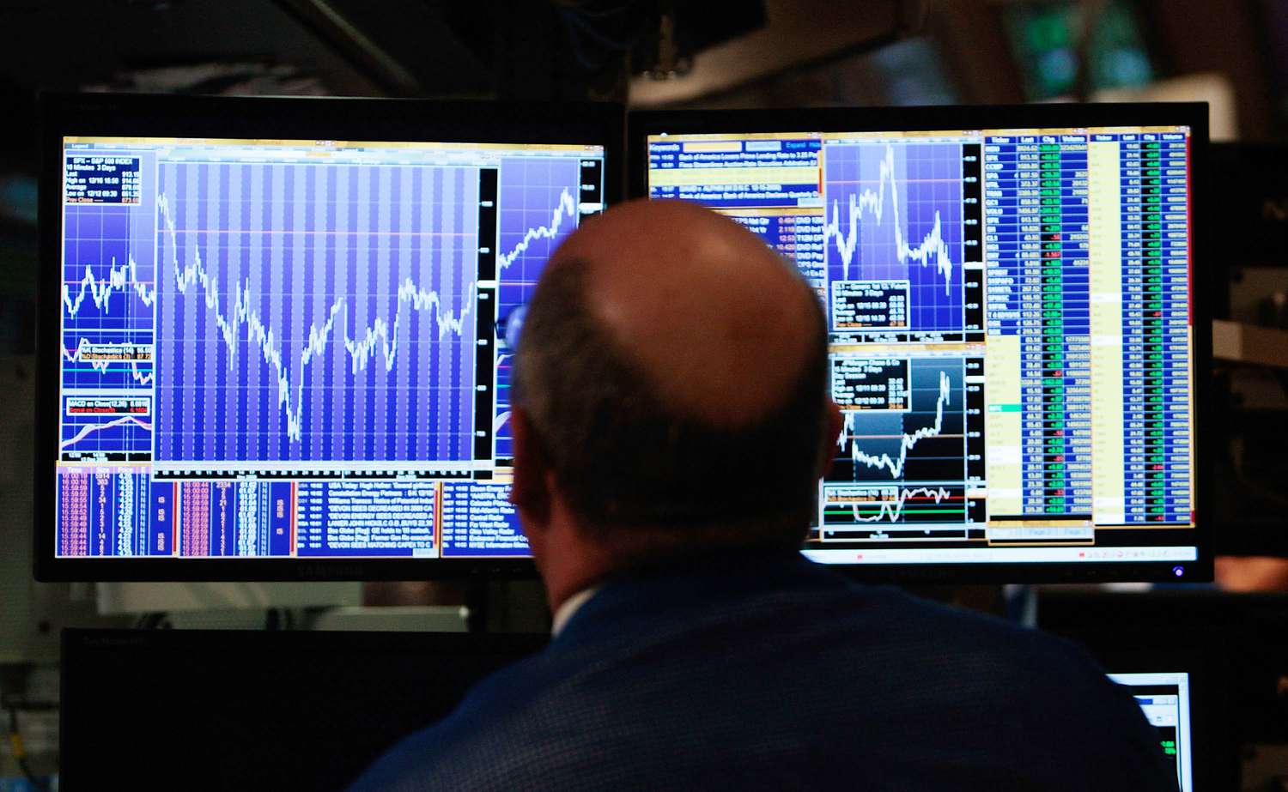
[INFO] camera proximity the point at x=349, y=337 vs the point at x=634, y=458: the point at x=634, y=458
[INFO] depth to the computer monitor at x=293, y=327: 1.43 meters
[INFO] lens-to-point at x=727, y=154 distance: 1.45 meters
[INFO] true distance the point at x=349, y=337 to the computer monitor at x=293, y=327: 0.04 meters
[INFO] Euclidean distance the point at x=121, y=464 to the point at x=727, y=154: 0.49 meters
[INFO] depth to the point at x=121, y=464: 1.42 meters
